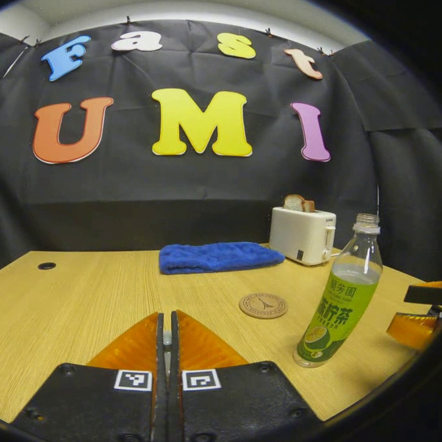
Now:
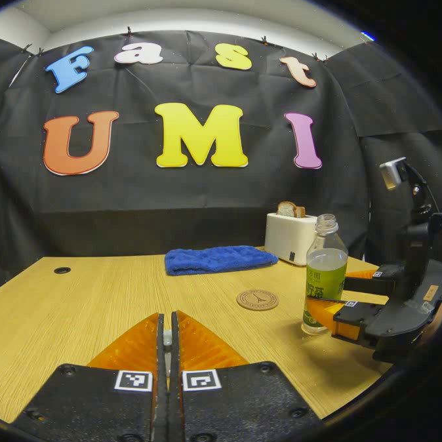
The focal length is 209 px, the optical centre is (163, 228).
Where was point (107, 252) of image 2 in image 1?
[98, 246]
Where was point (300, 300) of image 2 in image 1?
[310, 303]
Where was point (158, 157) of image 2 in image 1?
[154, 144]
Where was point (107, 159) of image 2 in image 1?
[99, 147]
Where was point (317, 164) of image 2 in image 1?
[326, 156]
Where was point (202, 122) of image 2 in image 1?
[202, 108]
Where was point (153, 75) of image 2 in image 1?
[152, 61]
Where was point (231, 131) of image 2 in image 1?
[234, 118]
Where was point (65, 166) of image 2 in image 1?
[55, 154]
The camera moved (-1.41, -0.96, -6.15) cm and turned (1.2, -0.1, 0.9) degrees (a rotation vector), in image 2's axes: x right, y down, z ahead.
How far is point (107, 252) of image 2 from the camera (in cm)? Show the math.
In image 1: (98, 246)
Lens distortion: small
Corrected for the turn = (98, 246) rotated by (-1.2, 0.1, -0.9) degrees = (99, 251)
Parallax in x = 99 - 107 = -8 px, too small to triangulate
Estimated depth: about 71.2 cm
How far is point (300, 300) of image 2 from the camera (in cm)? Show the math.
In image 1: (310, 303)
Lens distortion: too large to triangulate
Estimated depth: about 34.0 cm
